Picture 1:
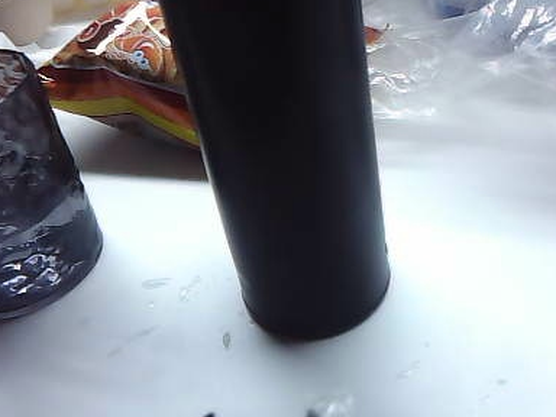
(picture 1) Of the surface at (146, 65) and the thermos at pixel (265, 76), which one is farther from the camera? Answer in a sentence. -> The surface at (146, 65) is further away.
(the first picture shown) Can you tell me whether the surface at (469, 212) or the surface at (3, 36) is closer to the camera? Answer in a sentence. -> The surface at (469, 212) is nearer the lens.
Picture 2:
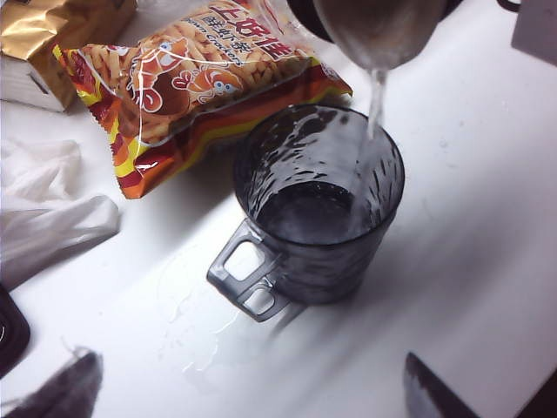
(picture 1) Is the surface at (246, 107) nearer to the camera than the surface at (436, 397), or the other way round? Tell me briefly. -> The surface at (246, 107), I think.
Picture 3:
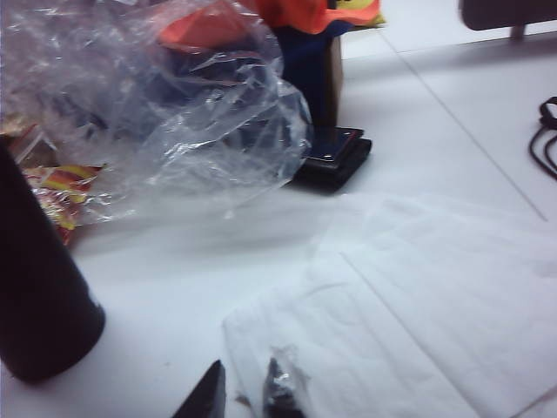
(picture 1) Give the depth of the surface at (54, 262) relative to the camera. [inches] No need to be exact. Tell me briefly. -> Somewhere near 12 inches.
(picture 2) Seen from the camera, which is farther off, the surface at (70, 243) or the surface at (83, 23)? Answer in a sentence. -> The surface at (83, 23) is the farther one.
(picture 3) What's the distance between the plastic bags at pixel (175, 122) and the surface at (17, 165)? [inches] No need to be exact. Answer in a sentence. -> It's about 6 inches.
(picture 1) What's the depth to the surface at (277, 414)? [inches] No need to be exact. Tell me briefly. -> Looks like 10 inches.
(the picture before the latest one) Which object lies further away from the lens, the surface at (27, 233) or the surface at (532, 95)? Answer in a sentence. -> The surface at (532, 95) is further.
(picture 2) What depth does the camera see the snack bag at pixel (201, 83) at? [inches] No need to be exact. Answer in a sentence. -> I'd say 10 inches.
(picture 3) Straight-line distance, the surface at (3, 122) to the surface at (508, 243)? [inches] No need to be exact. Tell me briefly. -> 21 inches or so.
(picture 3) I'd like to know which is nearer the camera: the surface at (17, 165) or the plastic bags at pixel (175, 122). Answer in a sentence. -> The surface at (17, 165) is closest.
